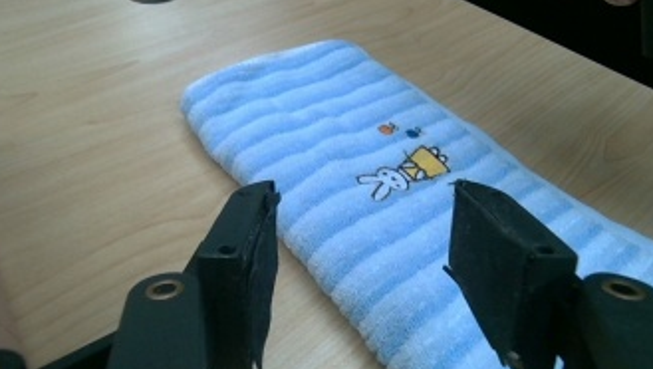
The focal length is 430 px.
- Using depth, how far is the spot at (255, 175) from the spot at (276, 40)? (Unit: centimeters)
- 17.4 cm
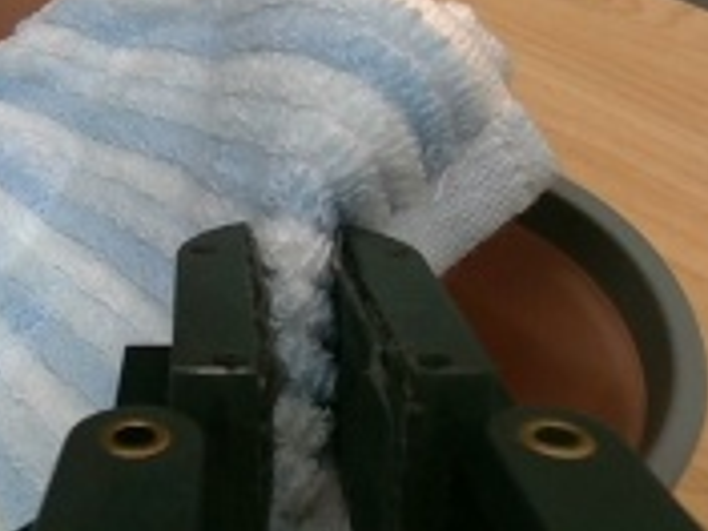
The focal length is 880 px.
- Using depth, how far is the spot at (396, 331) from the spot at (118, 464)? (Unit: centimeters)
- 3.0 cm
